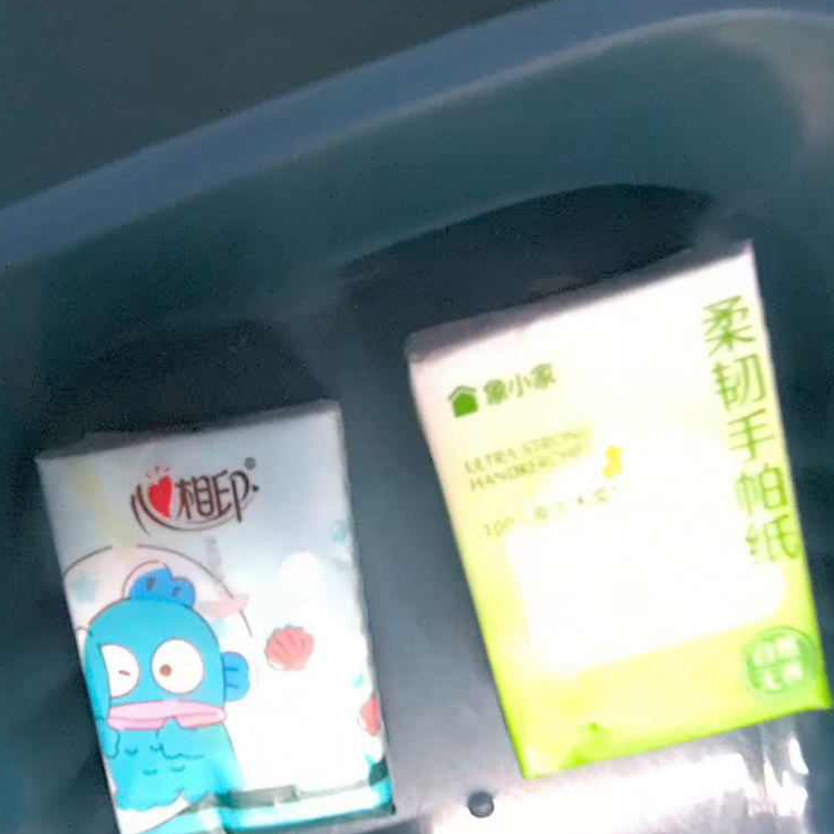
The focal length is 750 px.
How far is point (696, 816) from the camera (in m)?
0.160
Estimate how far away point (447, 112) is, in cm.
8.6
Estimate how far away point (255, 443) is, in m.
0.129
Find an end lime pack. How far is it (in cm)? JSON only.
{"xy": [598, 405], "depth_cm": 12.1}
